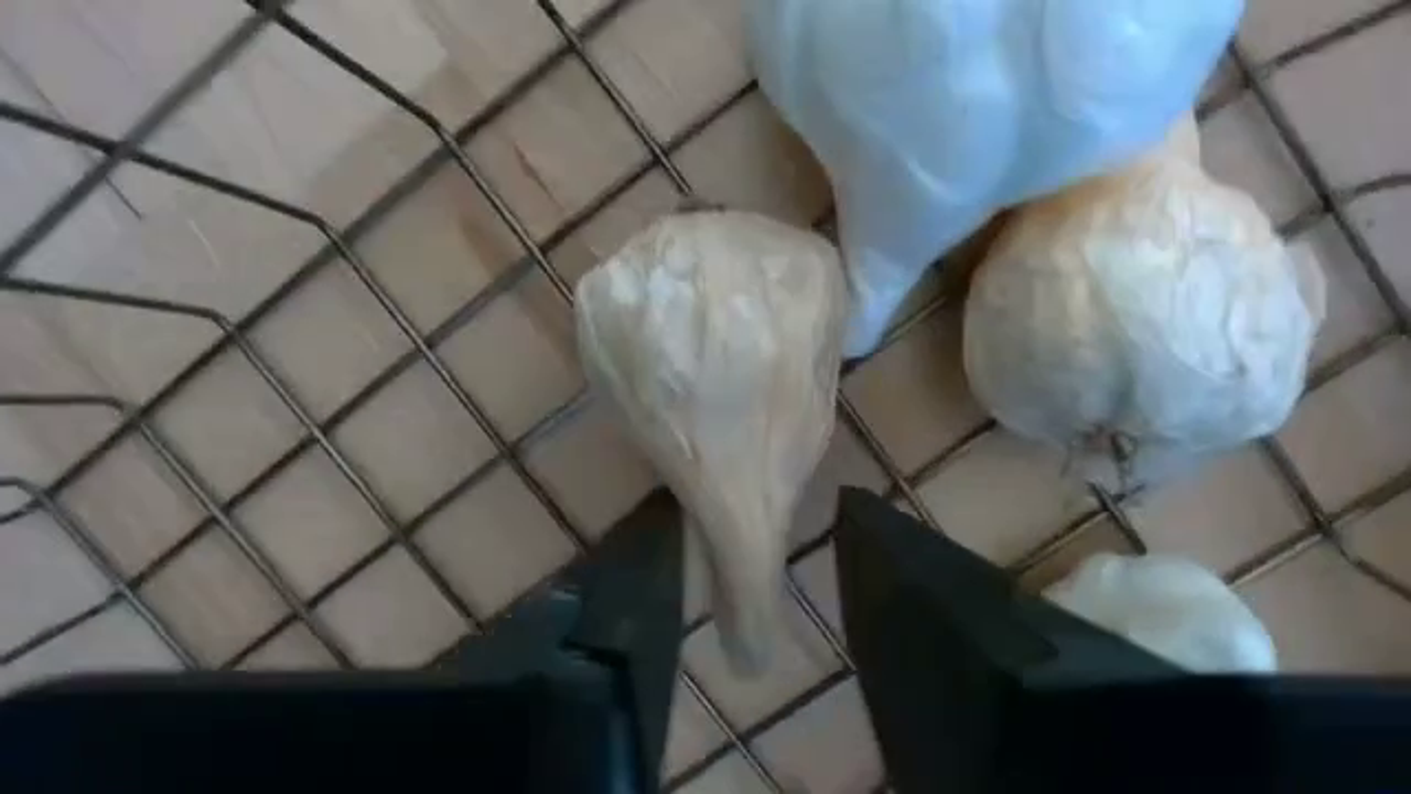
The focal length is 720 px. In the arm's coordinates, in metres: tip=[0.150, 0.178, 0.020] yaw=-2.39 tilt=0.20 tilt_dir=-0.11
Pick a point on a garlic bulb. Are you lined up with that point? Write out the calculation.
Garlic bulb: pixel (717, 351)
Where the gripper would land: (772, 515)
Gap right in the picture ~ -0.007 m
Gap up in the picture ~ 0.027 m
Picture right, in the arm's axes = (cos(yaw), sin(yaw)) = (cos(-2.39), sin(-2.39)) = (-0.731, -0.683)
Picture up, in the arm's axes = (-sin(yaw), cos(yaw)) = (0.683, -0.731)
Move = gap right * picture right + gap up * picture up = -0.007 * (-0.731, -0.683) + 0.027 * (0.683, -0.731) = (0.024, -0.015) m
New position = tip + move = (0.150, 0.178) + (0.024, -0.015) = (0.174, 0.163) m
Length of the move = sqrt(0.024**2 + (-0.015)**2) = 0.028 m
Lined up (within 0.02 m)? 0.028 >= 0.02, so no
